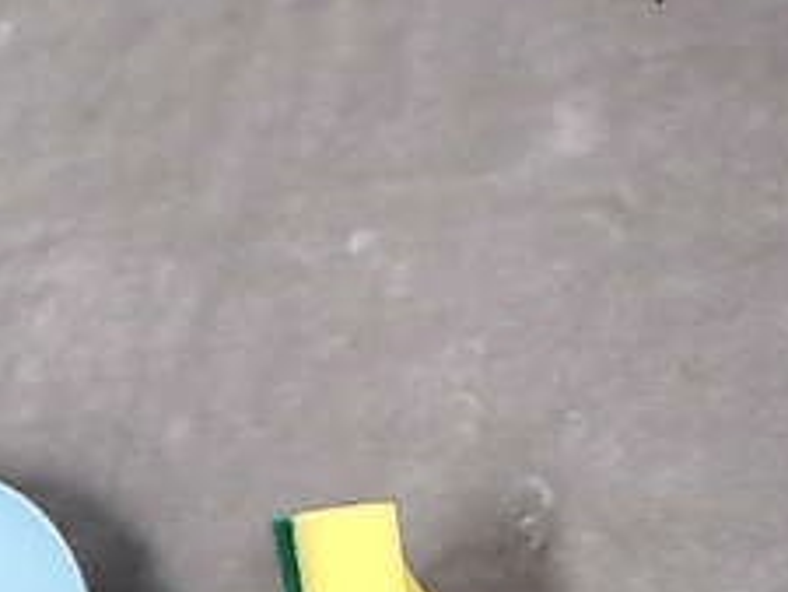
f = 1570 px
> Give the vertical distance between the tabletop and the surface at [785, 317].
approximately 0.0cm
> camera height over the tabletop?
approximately 35.2cm
